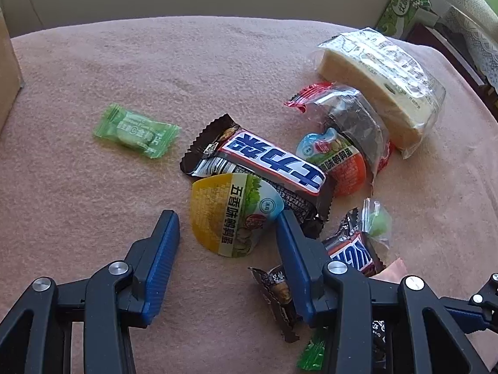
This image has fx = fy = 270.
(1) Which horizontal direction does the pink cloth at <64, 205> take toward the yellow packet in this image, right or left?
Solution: right
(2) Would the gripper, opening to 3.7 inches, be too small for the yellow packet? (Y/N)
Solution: N
